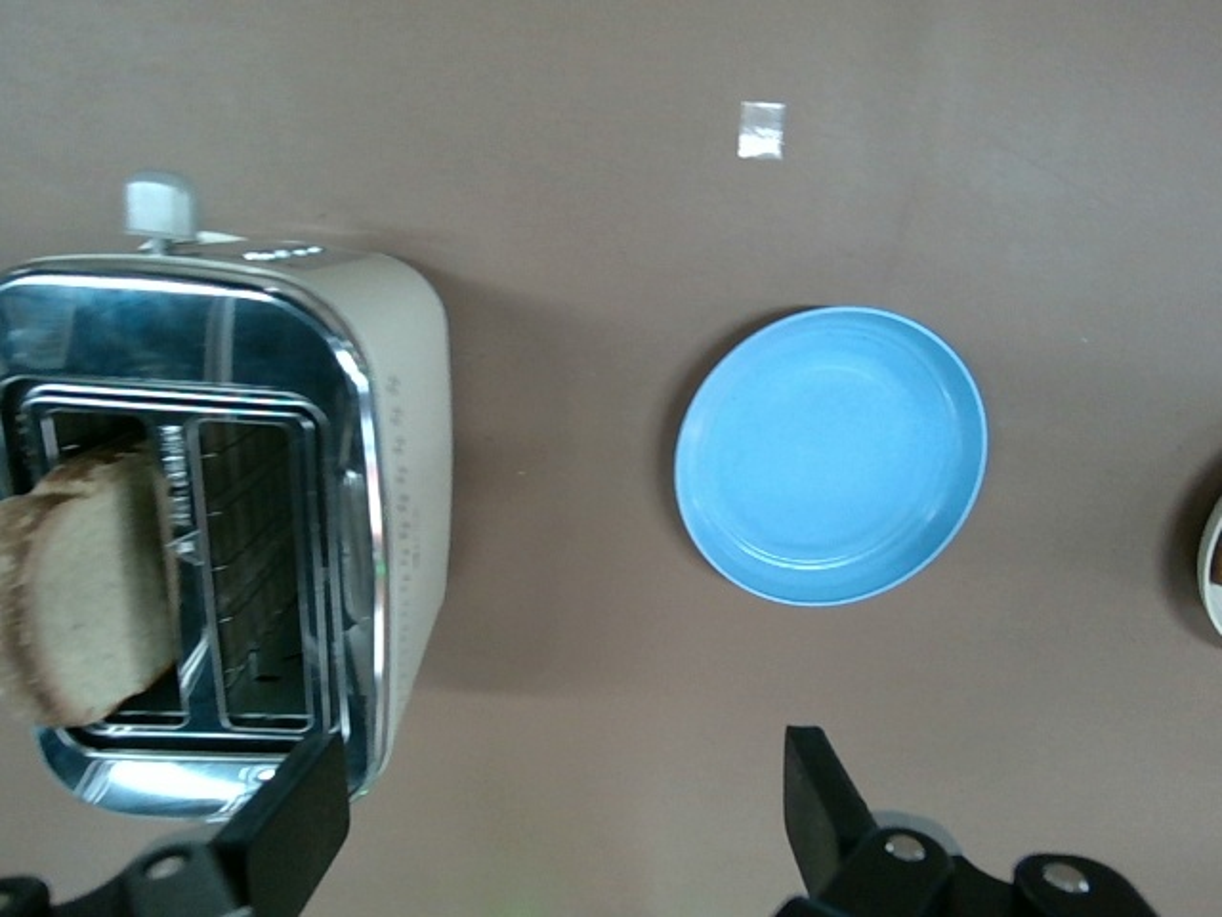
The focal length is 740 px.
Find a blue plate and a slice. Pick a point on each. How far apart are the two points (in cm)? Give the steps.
Blue plate: at (829, 457), depth: about 48.0 cm
Slice: at (86, 577), depth: about 27.2 cm
Offset in the image plane: about 33.8 cm
Depth offset = 48.0 - 27.2 = 20.8 cm
Total distance = sqrt(offset in the image plane^2 + depth offset^2) = sqrt(33.8^2 + 20.8^2) = 39.7 cm
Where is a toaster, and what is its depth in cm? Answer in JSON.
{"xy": [277, 371], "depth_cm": 26.8}
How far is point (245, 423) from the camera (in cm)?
29.6
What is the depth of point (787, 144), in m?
0.42
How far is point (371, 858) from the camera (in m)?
0.58
